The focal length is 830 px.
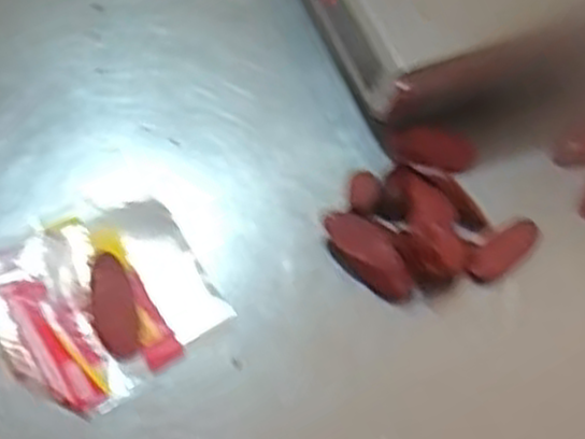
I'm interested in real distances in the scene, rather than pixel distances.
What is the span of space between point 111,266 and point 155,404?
13.0cm

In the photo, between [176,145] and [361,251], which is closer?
[361,251]

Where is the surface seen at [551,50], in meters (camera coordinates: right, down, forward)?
(0.257, -0.169, 0.827)

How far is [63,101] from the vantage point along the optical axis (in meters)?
0.836

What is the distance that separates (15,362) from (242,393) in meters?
0.196

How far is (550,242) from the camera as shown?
81.0 centimetres

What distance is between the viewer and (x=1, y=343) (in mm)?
706

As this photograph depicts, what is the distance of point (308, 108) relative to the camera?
0.858m

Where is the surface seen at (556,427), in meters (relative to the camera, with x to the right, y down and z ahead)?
(0.252, 0.198, 0.791)

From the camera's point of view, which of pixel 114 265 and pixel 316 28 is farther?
pixel 316 28

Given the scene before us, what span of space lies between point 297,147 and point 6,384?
352 millimetres

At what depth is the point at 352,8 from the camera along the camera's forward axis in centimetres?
84.7

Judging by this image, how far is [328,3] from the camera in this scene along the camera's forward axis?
87.1cm

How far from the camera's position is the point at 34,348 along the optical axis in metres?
0.709

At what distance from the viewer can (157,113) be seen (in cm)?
84.1

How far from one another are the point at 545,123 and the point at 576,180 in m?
0.064

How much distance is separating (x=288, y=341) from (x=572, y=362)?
0.934 feet

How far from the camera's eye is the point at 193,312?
0.730 meters

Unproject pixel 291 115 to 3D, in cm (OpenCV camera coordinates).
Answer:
(-0.1, -10.6, 85.0)

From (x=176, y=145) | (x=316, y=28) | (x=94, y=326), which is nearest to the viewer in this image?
(x=94, y=326)

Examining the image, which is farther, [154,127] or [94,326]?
[154,127]

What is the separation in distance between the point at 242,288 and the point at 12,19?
0.405 m

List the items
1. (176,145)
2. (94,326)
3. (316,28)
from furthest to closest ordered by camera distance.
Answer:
1. (316,28)
2. (176,145)
3. (94,326)
